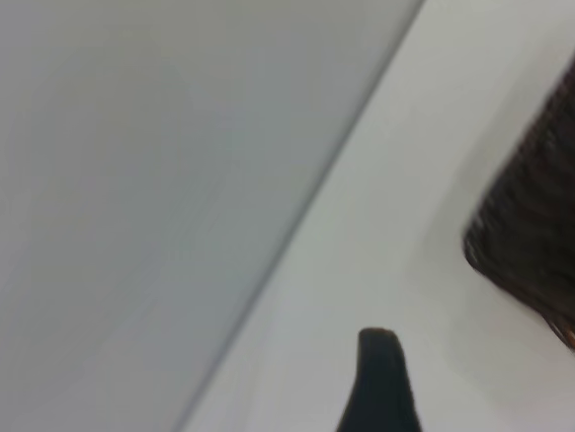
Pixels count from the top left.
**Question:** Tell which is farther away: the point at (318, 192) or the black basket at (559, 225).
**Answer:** The point at (318, 192) is deeper.

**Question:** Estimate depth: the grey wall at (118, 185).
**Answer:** Around 0.672 m.

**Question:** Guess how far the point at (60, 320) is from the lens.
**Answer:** Depth: 0.693 m.

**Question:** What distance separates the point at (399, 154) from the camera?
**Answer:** I'd say 0.743 m.

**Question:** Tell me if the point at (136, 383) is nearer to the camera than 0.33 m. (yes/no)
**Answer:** No

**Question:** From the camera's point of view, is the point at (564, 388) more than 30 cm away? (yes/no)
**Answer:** Yes

